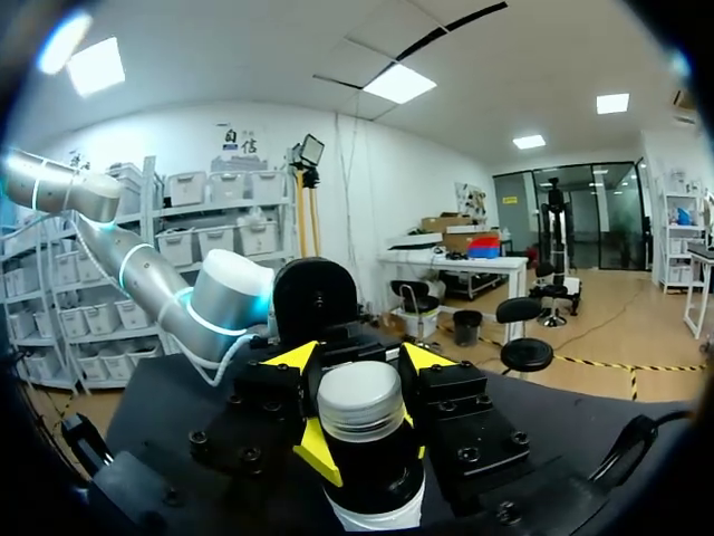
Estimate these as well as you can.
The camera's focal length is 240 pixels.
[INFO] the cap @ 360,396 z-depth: 0.09 meters
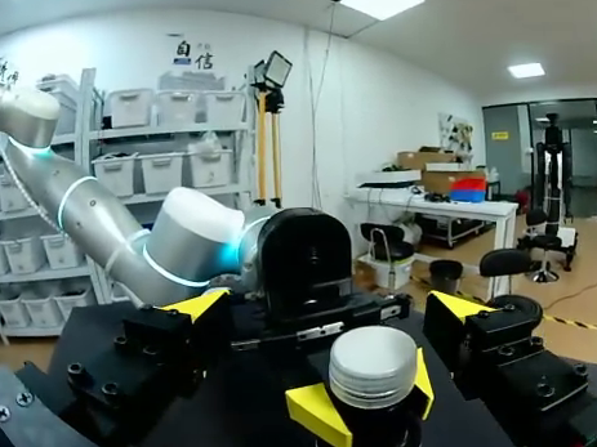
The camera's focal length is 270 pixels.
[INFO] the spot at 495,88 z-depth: 3.39 meters
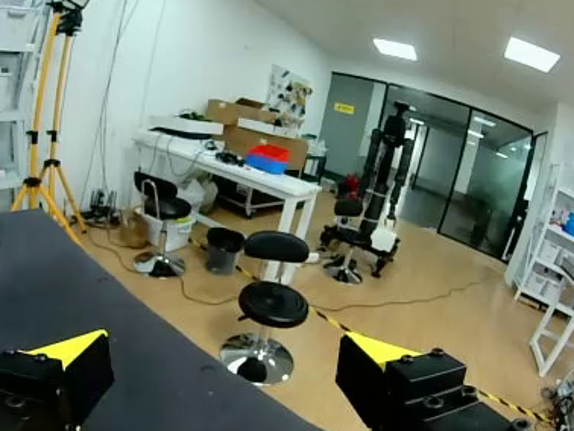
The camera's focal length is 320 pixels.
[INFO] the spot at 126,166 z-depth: 2.53 meters
